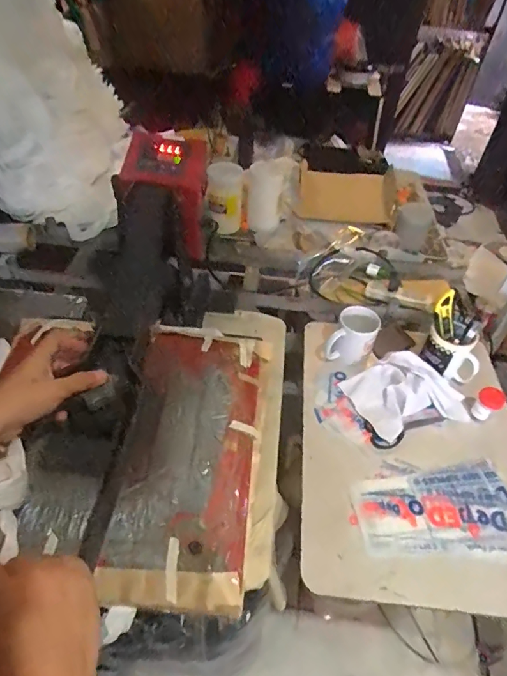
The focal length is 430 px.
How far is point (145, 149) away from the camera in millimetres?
665

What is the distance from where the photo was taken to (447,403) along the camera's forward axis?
2.697 feet

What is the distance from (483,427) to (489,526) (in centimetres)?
18.9

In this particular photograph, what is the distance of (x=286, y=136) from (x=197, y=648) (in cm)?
208.7

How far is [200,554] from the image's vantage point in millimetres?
484

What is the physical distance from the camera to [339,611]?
1.184 meters

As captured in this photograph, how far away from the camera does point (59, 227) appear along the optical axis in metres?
1.176

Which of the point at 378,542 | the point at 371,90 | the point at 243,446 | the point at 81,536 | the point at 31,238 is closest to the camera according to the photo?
the point at 81,536

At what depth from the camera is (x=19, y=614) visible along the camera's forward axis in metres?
0.306

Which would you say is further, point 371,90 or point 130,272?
point 371,90

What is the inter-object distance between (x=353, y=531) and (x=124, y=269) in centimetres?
72.3

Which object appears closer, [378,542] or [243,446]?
[243,446]

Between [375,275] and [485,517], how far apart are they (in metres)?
0.626

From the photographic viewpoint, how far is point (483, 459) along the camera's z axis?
30.10 inches

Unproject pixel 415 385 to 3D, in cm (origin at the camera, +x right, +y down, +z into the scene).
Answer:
(30.7, 9.0, 81.5)

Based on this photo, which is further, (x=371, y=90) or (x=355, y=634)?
(x=371, y=90)

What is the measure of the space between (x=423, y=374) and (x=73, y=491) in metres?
0.646

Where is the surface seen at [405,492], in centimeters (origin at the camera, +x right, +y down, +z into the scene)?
(25.0, 25.5, 70.7)

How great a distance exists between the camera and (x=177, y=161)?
0.722m

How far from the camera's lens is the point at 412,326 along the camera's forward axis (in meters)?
1.015

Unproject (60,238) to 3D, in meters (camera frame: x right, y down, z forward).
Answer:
(-0.518, -0.267, 1.157)

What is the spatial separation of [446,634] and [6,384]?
1299 mm

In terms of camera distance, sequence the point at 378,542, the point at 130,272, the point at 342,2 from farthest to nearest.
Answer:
the point at 342,2, the point at 130,272, the point at 378,542
